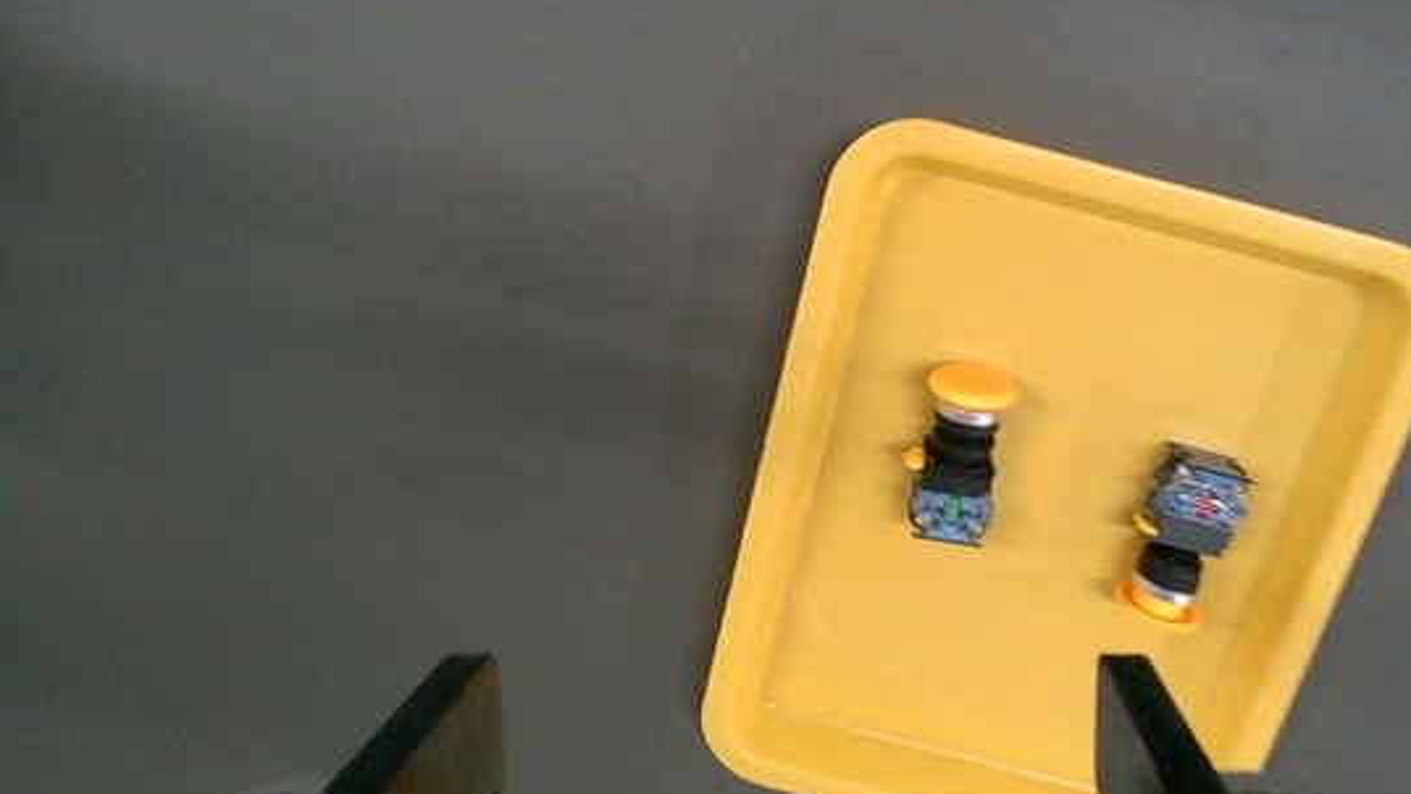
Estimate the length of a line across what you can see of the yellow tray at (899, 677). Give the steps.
Real size ≈ 26.3 cm
Opposite edges: (769, 432), (1341, 583)
Size in pixels = √((1341 − 769)² + (583 − 432)²) = 592 px
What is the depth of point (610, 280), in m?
0.469
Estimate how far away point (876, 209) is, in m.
0.436
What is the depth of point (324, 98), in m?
0.456
